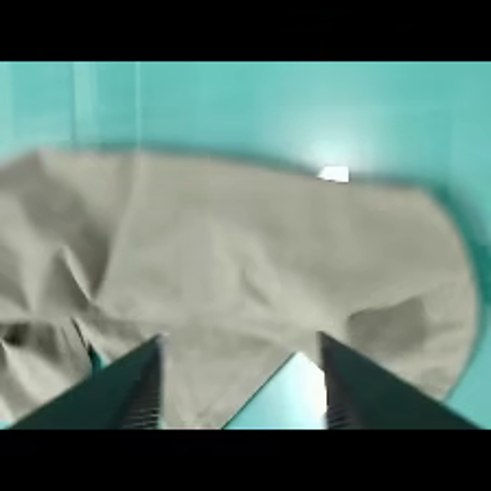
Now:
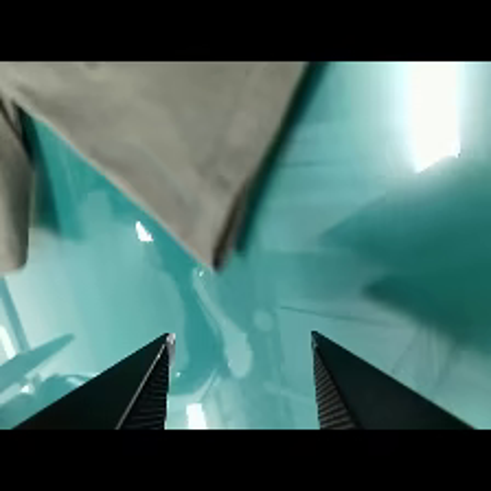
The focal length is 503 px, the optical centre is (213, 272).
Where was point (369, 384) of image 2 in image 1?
on the gripper
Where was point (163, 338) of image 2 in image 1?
on the gripper
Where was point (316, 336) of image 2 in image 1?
on the gripper
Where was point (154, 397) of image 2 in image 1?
on the gripper
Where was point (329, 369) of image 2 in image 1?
on the gripper
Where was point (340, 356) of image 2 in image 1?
on the gripper
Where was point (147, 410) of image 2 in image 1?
on the gripper
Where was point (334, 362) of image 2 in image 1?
on the gripper
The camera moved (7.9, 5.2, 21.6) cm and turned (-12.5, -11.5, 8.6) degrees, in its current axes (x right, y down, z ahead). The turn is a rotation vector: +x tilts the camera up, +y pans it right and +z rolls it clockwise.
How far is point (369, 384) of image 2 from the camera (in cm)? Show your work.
Same point in image 1: it moves with the camera, so can't triangulate
Depth by eye ≈ 12.3 cm
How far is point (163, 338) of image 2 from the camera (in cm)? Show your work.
Same point in image 1: it moves with the camera, so can't triangulate
Depth by eye ≈ 16.2 cm
